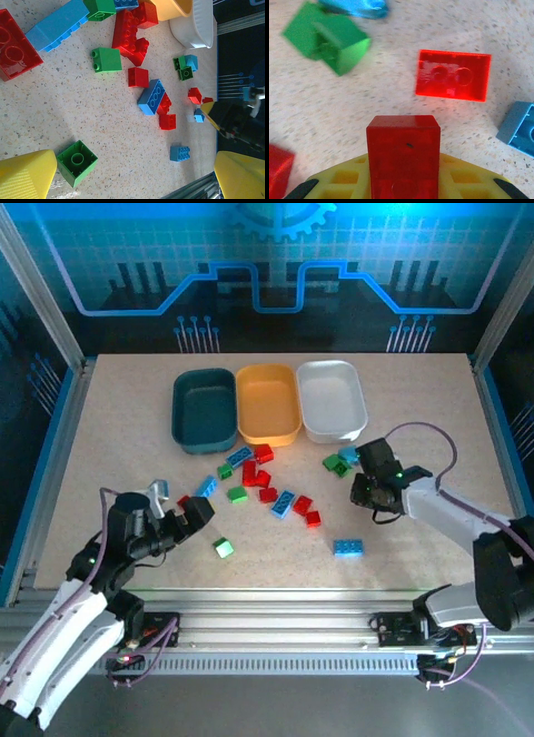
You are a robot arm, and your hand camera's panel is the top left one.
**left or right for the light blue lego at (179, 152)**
right

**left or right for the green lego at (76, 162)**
left

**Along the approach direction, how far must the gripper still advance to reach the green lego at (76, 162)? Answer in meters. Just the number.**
0.058

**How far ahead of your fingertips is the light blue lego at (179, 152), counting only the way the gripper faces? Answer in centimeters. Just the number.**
20.4

